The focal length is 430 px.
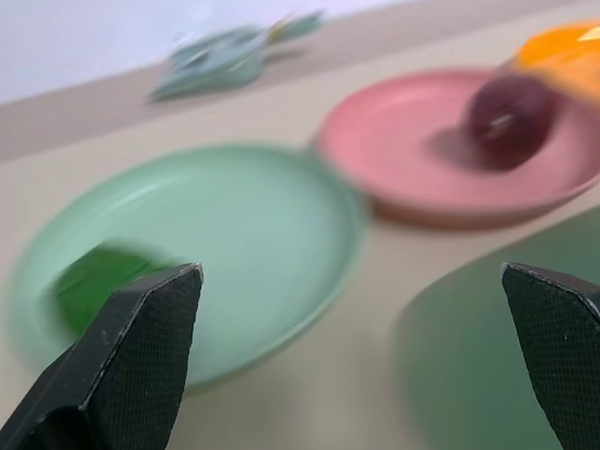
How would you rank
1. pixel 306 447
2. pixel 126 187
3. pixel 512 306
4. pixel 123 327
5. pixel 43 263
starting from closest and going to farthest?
pixel 123 327 < pixel 512 306 < pixel 306 447 < pixel 43 263 < pixel 126 187

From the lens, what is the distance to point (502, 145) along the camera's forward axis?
0.27 m

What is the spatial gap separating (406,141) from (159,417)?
0.29m

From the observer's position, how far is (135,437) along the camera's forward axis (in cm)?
6.6

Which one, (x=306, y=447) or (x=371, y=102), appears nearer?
(x=306, y=447)

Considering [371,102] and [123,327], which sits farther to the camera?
[371,102]

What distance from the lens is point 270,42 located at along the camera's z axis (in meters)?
0.52

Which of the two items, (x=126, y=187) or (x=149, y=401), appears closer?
(x=149, y=401)

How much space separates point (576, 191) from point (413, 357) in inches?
5.50

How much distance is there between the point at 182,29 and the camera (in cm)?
59.1

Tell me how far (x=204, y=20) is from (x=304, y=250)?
47.3cm

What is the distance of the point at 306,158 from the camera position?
0.30 metres

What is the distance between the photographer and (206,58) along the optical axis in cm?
53.1

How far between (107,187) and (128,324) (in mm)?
267

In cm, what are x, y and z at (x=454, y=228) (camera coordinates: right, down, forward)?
(9.1, 0.2, 25.1)

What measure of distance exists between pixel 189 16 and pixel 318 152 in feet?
1.22

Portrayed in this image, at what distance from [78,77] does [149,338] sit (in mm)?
613

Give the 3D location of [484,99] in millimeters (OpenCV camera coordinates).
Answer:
(118, -80, 274)

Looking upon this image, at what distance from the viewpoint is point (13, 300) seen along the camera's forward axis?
0.779 feet

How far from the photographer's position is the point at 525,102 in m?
0.26

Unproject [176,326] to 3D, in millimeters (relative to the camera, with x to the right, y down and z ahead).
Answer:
(-25, 20, 86)

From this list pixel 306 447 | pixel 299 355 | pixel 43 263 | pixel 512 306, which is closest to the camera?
pixel 512 306

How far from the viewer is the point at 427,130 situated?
33.5 centimetres
